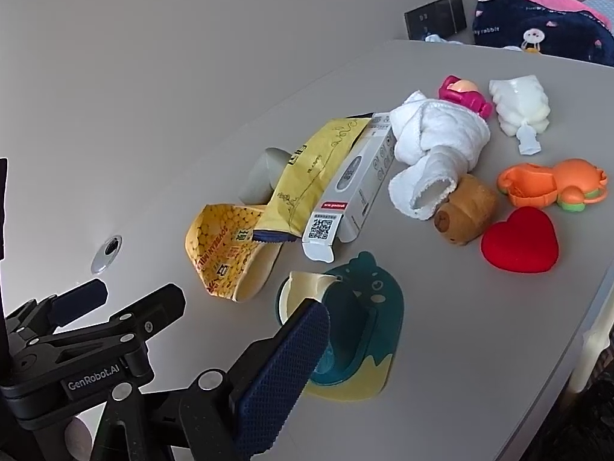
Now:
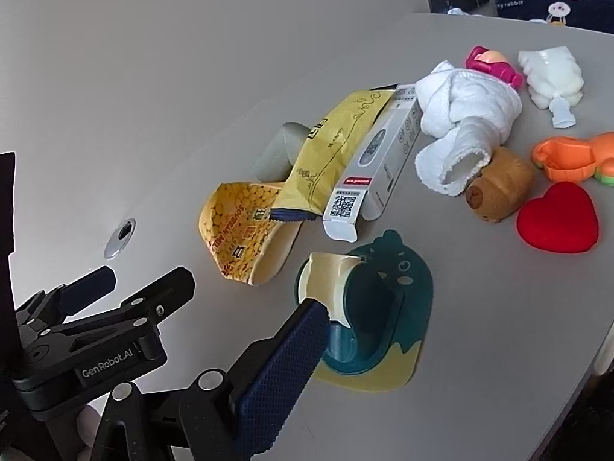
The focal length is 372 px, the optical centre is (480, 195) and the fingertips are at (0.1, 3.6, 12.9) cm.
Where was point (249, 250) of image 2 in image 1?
[233, 268]
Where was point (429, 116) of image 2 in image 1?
[401, 144]
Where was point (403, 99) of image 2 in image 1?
[379, 127]
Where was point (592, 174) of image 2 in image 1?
[554, 200]
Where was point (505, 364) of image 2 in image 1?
[470, 376]
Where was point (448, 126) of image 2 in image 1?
[419, 154]
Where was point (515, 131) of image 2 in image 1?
[484, 158]
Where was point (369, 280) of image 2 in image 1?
[345, 298]
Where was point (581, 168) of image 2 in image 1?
[543, 195]
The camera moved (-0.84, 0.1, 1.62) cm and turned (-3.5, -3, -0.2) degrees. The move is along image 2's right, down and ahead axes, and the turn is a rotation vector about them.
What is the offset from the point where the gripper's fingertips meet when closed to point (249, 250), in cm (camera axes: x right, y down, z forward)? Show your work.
Match in image 1: (233, 268)
Lens distortion: too large to triangulate
Estimated depth ≈ 22.5 cm
Right of the camera ≈ -16.5 cm
Down from the camera ≈ 3.9 cm
From the fingertips = (right, down, depth) - fingertips = (-16.5, 3.9, 22.5) - (0.1, 3.6, 12.9) = (-16.6, 0.3, 9.6) cm
Is that point where the fingertips would close? no
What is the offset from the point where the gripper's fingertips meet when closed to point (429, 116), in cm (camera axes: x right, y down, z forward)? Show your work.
Match in image 1: (401, 144)
Lens distortion: small
Corrected for the turn = (401, 144) rotated by (3.5, 3, 0.2) degrees = (421, 121)
Parallax in x = 421 - 429 = -8 px, too small to triangulate
Estimated depth ≈ 26.3 cm
Right of the camera ≈ -3.7 cm
Down from the camera ≈ -5.8 cm
From the fingertips = (right, down, depth) - fingertips = (-3.7, -5.8, 26.3) - (0.1, 3.6, 12.9) = (-3.8, -9.4, 13.4) cm
Is that point where the fingertips would close? no
